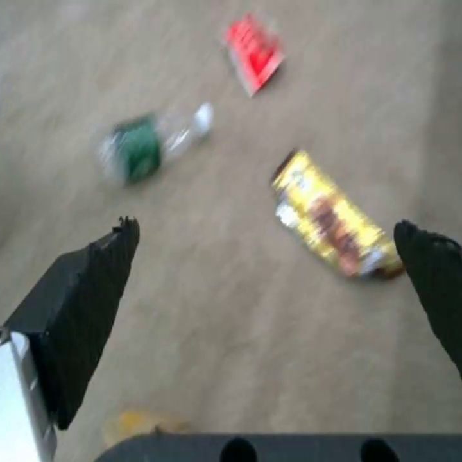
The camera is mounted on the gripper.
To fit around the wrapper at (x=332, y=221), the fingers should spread 3 in.
